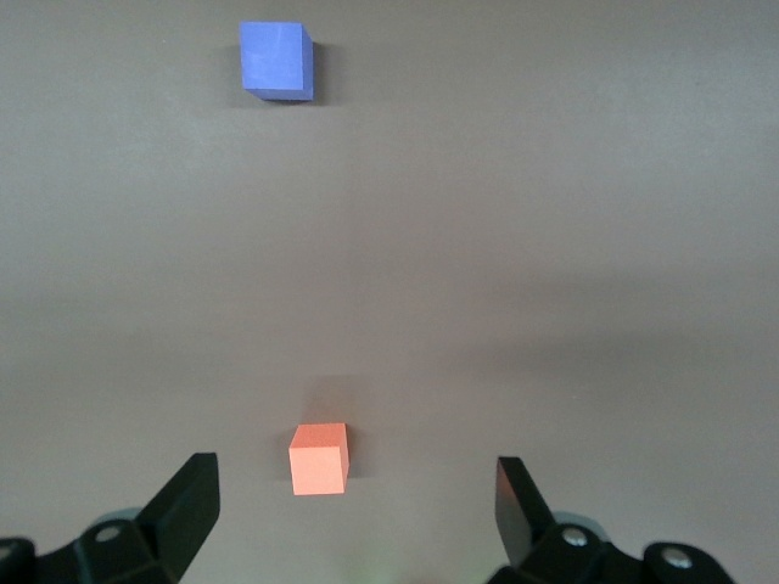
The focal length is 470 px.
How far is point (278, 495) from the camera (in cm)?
62.9
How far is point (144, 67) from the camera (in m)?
0.51
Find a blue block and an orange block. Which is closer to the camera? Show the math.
Blue block: pixel (276, 49), depth ~ 45.3 cm
Orange block: pixel (318, 449), depth ~ 55.1 cm
Compare the depths: 45.3 < 55.1
Closer to the camera: blue block
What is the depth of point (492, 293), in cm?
56.4
